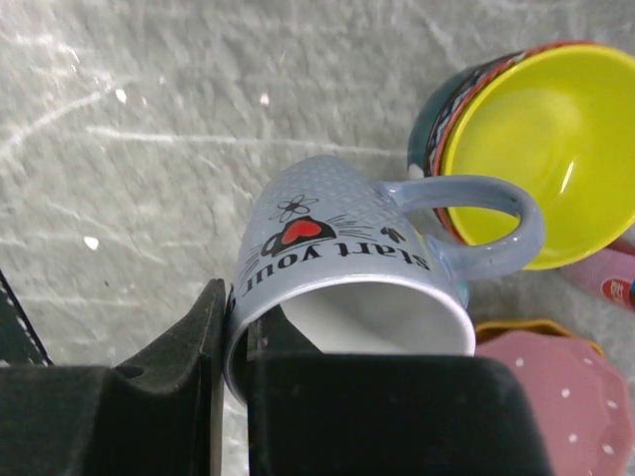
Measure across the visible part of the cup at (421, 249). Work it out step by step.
True size: about 8.9 cm
Edges: (231, 287), (542, 225)
Size in pixels = sqrt((542 - 231)^2 + (287 - 225)^2) = 317 px
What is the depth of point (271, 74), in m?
0.286
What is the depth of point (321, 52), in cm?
28.3
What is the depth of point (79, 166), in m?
0.299
